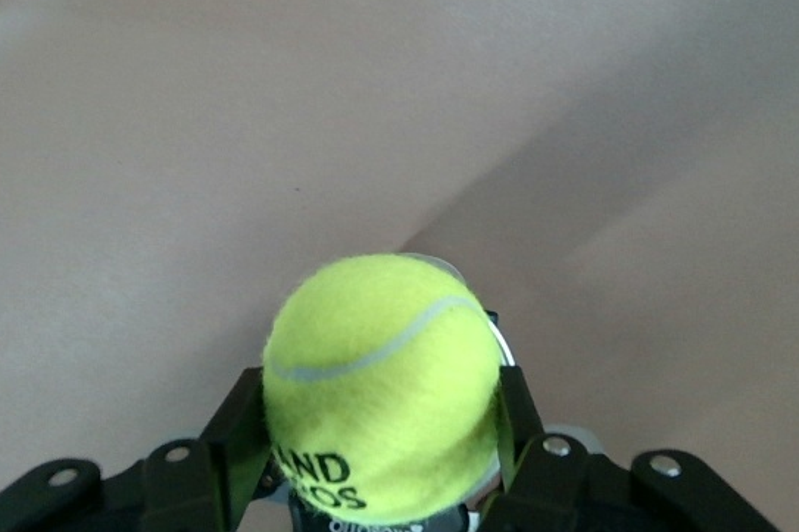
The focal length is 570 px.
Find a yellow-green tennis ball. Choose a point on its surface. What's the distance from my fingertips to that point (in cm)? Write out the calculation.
Where the fingertips would meet: pixel (382, 390), depth ≈ 16.4 cm
Yellow-green tennis ball: pixel (381, 356), depth ≈ 13.0 cm
Ahead = object depth − fingertip depth = 13.0 − 16.4 = -3.4 cm
Right of the fingertips ≈ 0.2 cm
Down from the fingertips ≈ -2.0 cm
Distance = √(ahead² + right² + down²) = √((-3.4)² + 0.2² + (-2.0)²) = 3.9 cm
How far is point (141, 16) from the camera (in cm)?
36.6
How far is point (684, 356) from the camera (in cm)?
39.3
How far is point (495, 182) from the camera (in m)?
0.380
